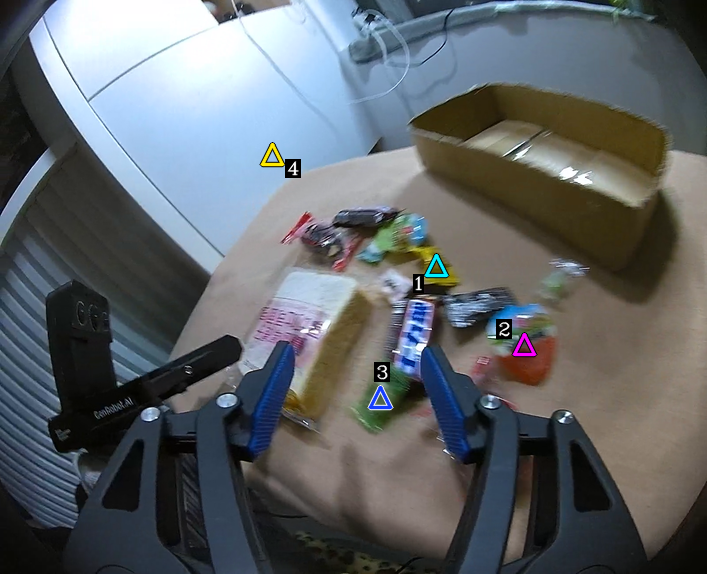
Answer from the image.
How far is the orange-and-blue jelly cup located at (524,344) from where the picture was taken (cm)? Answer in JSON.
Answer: {"estimate_cm": 12.7}
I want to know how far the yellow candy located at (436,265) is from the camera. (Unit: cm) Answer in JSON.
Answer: {"estimate_cm": 19.6}
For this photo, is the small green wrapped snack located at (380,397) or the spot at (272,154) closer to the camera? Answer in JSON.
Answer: {"estimate": "small green wrapped snack located at (380,397)"}
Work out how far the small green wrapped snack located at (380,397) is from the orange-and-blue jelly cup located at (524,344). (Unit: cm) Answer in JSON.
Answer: {"estimate_cm": 9.0}
